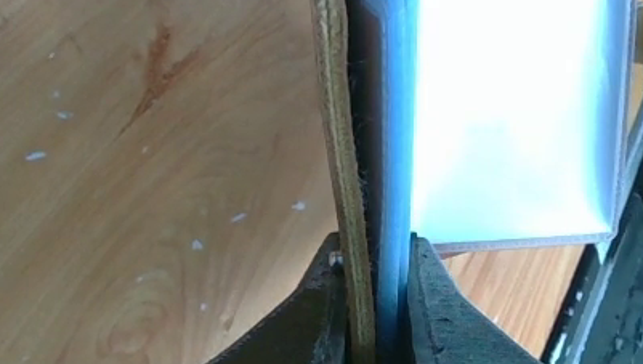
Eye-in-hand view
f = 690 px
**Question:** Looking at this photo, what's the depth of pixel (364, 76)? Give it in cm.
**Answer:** 10 centimetres.

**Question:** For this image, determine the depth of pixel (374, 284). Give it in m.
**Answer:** 0.10 metres.

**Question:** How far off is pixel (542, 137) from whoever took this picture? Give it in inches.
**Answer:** 7 inches.

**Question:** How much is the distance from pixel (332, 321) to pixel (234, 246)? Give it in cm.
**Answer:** 10 centimetres.

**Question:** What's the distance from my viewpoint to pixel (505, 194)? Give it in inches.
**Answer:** 7 inches.

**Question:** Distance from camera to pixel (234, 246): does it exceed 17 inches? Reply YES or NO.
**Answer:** NO.

